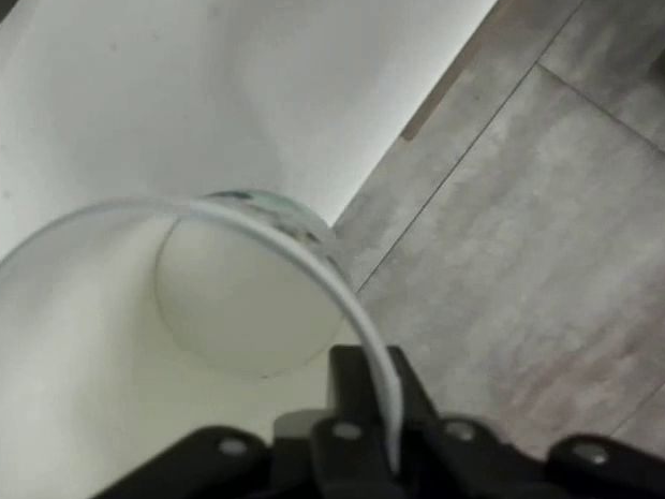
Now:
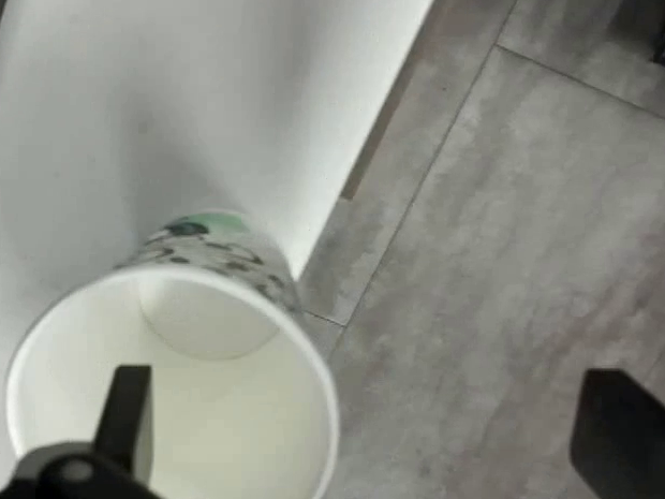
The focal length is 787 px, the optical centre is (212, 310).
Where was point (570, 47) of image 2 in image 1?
[608, 81]
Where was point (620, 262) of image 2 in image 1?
[618, 304]
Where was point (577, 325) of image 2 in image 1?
[565, 359]
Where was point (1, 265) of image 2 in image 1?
[35, 132]
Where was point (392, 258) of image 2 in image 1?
[394, 259]
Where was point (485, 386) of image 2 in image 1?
[462, 404]
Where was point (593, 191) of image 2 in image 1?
[605, 229]
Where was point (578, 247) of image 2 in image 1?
[580, 282]
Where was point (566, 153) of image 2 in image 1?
[586, 186]
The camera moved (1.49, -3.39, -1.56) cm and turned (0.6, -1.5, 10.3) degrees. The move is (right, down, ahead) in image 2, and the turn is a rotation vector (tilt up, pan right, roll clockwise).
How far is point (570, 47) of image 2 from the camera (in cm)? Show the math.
In image 1: (608, 81)
Lens distortion: small
With the camera's turn undone = (608, 81) rotated by (-0.6, 1.5, -10.3) degrees = (585, 17)
Shift in y = 17 - 47 = -30 px
Pixels from centre = 17 - 310 = -293 px
Depth = (focal length × move down - pixels from centre × move ahead) / shift = (787 × (-3.39) - (-293) × (-1.56)) / (-30) = (-2667.93 - 457.08) / (-30) = -3125.01 / (-30) = 104.2 cm
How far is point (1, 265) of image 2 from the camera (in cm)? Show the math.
In image 1: (35, 132)
Lens distortion: small
With the camera's turn undone = (35, 132) rotated by (-0.6, 1.5, -10.3) degrees = (29, 174)
Shift in y = 174 - 265 = -91 px
Pixels from centre = 174 - 310 = -136 px
Depth = (focal length × move down - pixels from centre × move ahead) / shift = (787 × (-3.39) - (-136) × (-1.56)) / (-91) = (-2667.93 - 212.16) / (-91) = -2880.09 / (-91) = 31.6 cm
